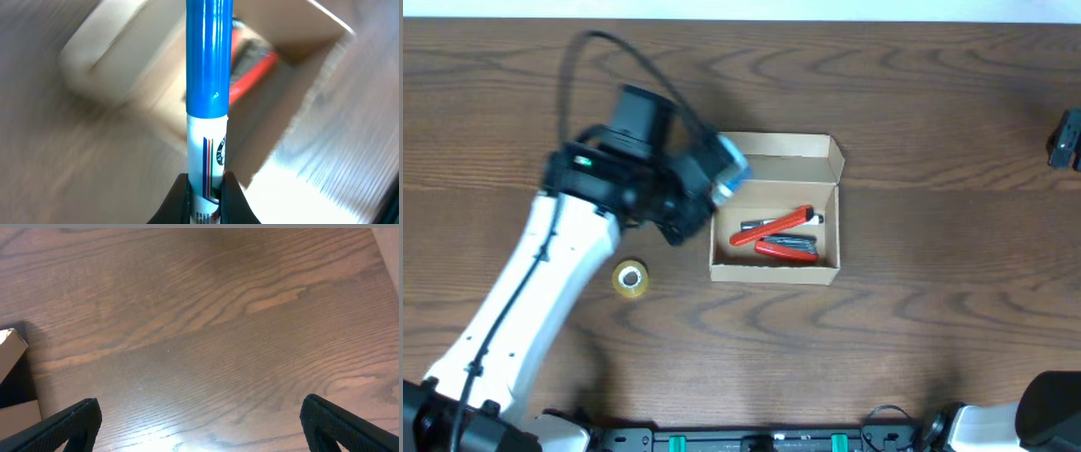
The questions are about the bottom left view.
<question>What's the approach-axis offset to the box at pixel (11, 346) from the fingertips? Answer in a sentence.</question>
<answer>Along where the gripper points, the separation between its tips and the box at pixel (11, 346) is 21.9 centimeters.</answer>
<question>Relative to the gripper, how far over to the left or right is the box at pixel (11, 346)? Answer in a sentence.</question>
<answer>For the fingers to line up with the box at pixel (11, 346), the hand should shift 30.6 centimeters left.</answer>
